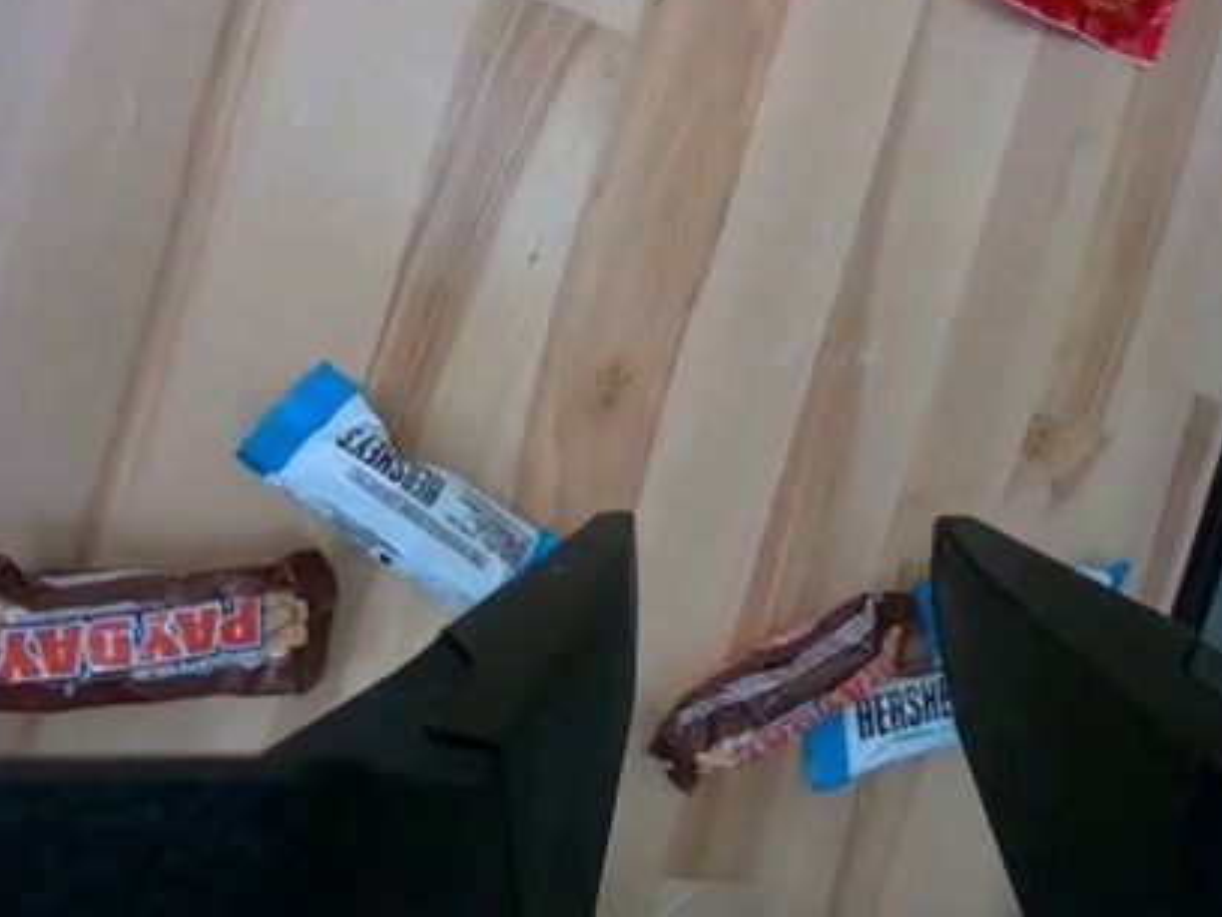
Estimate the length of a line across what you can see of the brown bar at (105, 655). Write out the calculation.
Physical size ~ 3.1 cm
Opposite edges: (105, 572), (106, 704)
Apparent size = sqrt((106 - 105)**2 + (704 - 572)**2) = 132 px
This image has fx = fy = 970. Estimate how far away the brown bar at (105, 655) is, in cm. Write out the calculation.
Depth = focal length * physical size / apparent size = 970 * 3.1 / 132 = 22.8 cm
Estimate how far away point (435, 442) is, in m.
0.272
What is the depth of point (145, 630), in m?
0.231
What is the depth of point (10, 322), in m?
0.231
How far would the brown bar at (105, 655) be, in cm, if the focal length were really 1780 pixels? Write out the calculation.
Depth = focal length * physical size / apparent size = 1780 * 3.1 / 132 = 41.8 cm
